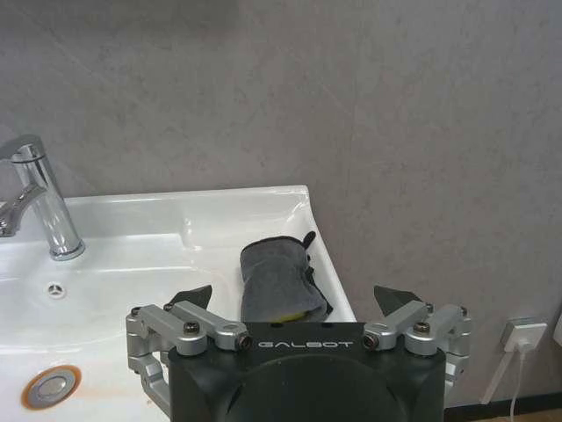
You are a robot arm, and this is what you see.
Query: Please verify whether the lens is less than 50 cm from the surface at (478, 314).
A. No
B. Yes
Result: A. No
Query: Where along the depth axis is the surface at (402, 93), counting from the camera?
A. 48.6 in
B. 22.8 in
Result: B. 22.8 in
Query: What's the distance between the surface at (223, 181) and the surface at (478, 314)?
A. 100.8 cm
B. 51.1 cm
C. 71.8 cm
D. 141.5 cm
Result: C. 71.8 cm
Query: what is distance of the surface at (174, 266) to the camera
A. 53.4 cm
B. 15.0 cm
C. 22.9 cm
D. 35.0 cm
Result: A. 53.4 cm
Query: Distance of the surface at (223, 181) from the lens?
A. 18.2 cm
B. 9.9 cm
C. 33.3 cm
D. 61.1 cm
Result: D. 61.1 cm
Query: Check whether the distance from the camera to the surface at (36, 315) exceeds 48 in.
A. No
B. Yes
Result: A. No
